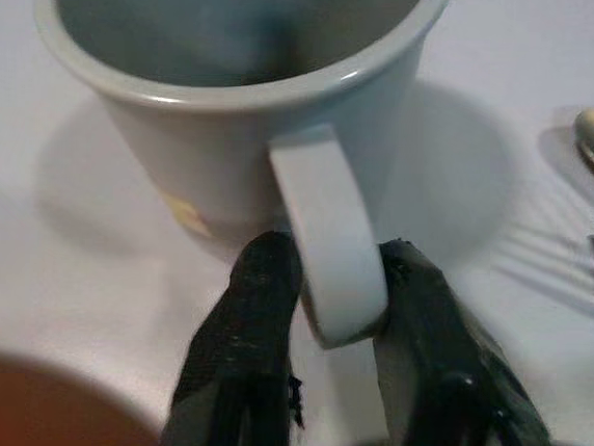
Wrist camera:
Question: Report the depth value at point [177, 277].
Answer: About 143 mm.

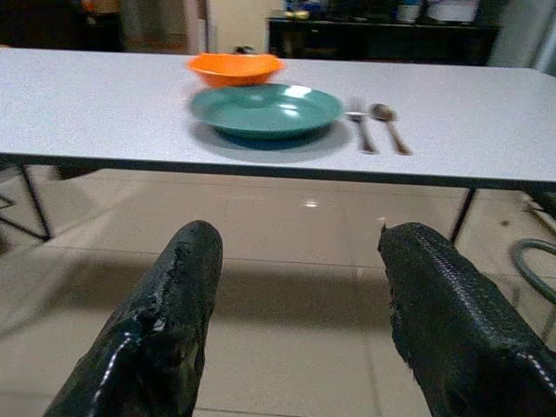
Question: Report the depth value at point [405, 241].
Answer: About 86 mm.

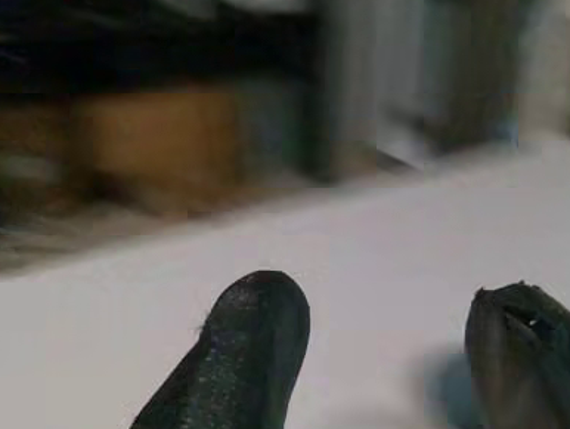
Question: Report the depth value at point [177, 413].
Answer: About 62 mm.

